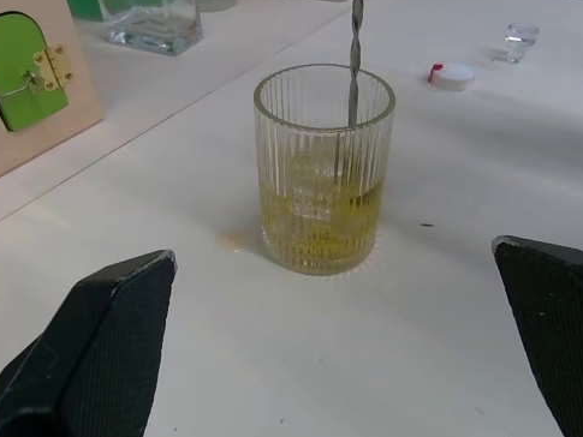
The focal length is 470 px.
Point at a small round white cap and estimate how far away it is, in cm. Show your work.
Position in the image: (451, 73)
Opposite edges: (429, 76), (474, 76)
Apparent size = 474 - 429 = 45 px
Real size ≈ 3.9 cm
Depth = focal length · real size / apparent size = 470 · 3.9 / 45 = 40.7 cm
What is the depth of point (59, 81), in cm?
33.3
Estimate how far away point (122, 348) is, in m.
0.072
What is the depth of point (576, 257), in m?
0.081
